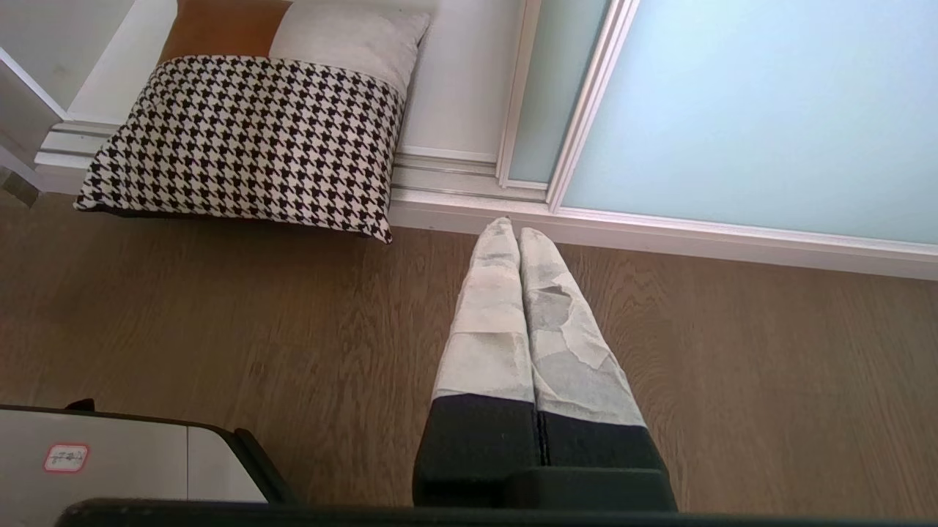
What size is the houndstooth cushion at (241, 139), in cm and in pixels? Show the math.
Actual size ≈ 36.2 cm
Edge pixels: (120, 127), (391, 156)
Size in pixels = √((391 − 120)² + (156 − 127)²) = 273 px
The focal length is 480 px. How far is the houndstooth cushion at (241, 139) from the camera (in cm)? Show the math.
Distance = focal length × actual size ÷ size in pixels = 480 × 36.2 ÷ 273 = 63.6 cm
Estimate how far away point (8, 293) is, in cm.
69.8
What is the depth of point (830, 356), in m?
0.806
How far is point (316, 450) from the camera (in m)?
0.649
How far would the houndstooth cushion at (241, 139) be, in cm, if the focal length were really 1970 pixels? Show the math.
Distance = focal length × actual size ÷ size in pixels = 1970 × 36.2 ÷ 273 = 261.2 cm
